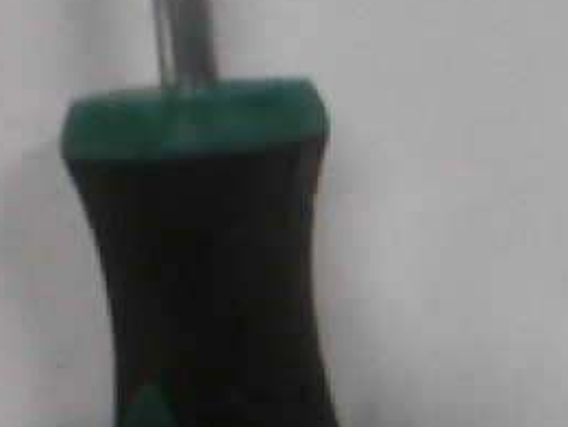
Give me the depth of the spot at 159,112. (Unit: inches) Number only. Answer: 3.9
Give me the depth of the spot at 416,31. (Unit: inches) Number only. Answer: 5.2
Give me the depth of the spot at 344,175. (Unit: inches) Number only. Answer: 5.3
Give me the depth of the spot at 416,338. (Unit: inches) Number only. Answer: 5.4
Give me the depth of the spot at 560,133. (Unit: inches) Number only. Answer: 5.5
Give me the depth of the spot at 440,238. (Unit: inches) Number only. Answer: 5.4
